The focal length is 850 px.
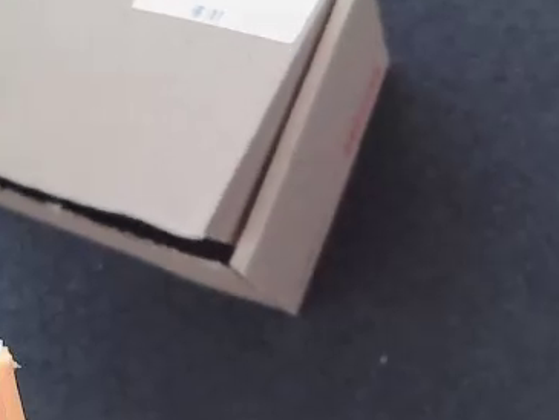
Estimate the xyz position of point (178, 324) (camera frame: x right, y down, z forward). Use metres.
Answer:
(-0.045, 0.051, 0.375)

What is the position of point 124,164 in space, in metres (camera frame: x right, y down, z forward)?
(-0.053, -0.016, 0.288)

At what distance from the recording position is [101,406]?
0.372m

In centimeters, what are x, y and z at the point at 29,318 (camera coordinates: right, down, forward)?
(-12.2, 5.2, 39.3)

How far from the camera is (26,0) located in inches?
12.95

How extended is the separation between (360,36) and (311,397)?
0.498 ft

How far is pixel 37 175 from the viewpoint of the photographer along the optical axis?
29.6cm

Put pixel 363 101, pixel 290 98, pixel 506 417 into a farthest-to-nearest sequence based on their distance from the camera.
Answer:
pixel 363 101 > pixel 506 417 > pixel 290 98

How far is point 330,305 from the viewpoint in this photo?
0.362 m

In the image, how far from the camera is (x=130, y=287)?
38.6cm

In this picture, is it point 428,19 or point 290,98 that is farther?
point 428,19

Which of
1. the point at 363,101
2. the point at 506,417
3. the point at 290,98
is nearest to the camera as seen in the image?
the point at 290,98

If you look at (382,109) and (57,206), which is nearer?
(57,206)

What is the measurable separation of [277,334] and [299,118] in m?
0.109

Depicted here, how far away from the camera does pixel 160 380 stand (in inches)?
14.54

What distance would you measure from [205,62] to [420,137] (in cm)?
12.1

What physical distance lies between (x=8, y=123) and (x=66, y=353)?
125mm

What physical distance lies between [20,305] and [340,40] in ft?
0.674

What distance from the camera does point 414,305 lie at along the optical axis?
0.354 meters

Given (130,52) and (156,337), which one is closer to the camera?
(130,52)

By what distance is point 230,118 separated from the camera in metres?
0.286

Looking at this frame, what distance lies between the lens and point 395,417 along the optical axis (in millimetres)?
342

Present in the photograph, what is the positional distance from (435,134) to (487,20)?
6.5 centimetres
